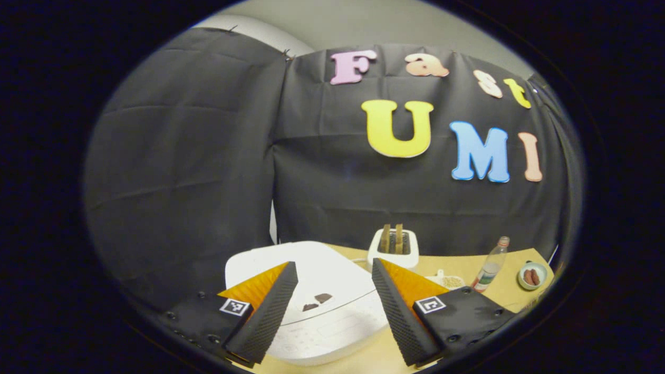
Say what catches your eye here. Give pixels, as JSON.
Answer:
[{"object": "rice cooker", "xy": [315, 298]}, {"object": "table", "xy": [515, 272]}]

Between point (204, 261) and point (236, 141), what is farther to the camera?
point (236, 141)

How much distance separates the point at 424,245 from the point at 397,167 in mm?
383

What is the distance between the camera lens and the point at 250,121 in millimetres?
605

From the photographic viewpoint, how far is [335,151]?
2.193 feet

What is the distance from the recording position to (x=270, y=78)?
65.2 cm

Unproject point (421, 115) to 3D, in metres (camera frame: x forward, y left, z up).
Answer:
(0.533, -0.345, 0.315)

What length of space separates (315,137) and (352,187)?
0.945 feet

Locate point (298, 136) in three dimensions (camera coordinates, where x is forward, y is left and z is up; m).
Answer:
(0.724, 0.155, 0.259)

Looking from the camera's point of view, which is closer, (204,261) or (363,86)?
(204,261)

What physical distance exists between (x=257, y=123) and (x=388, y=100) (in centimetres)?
56.8

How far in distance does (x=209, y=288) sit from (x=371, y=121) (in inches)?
39.12

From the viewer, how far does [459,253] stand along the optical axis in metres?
0.543

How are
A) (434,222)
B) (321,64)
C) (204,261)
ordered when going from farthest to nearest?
(321,64) → (434,222) → (204,261)

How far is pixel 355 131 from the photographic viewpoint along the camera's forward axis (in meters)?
0.638

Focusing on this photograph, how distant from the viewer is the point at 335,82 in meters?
0.652

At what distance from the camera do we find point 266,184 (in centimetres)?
70.5

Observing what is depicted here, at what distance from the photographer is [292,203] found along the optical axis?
0.745 metres
